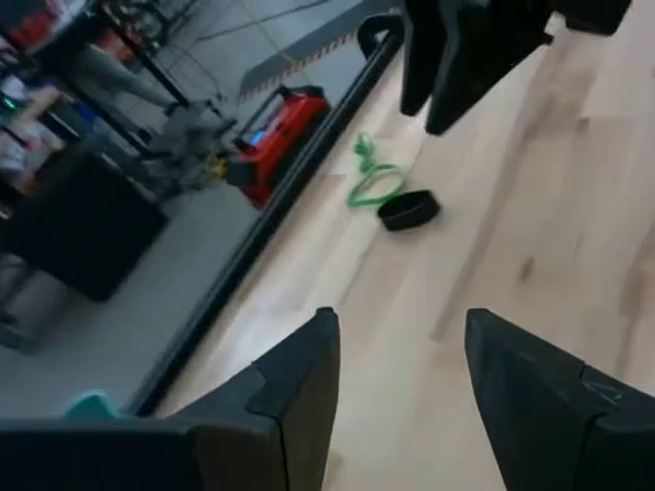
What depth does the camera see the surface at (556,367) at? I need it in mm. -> 71
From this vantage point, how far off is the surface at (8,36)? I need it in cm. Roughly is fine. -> 248
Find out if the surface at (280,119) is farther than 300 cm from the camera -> no
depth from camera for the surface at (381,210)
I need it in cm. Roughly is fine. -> 40
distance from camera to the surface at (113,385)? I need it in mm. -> 1989
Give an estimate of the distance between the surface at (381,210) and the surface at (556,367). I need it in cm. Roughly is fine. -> 33
